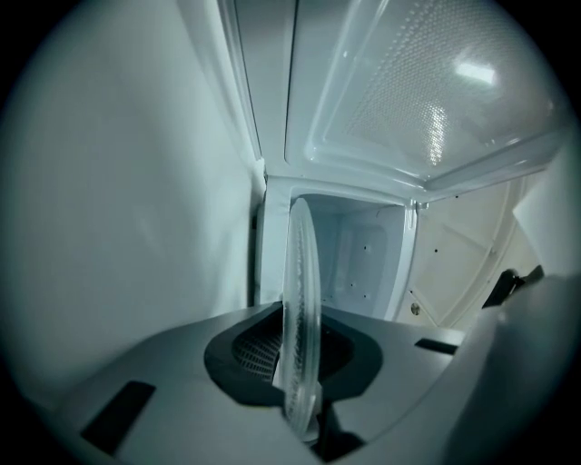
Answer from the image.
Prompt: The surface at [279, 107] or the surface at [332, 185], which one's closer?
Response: the surface at [279, 107]

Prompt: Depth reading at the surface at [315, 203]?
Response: 35.4 cm

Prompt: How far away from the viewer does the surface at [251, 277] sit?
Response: 18.9 cm

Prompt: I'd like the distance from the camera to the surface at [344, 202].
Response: 29.6 cm

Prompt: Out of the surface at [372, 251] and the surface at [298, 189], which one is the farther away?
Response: the surface at [372, 251]

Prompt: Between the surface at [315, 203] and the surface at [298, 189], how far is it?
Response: 20.5 cm

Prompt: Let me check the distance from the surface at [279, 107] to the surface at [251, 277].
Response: 19.3 cm

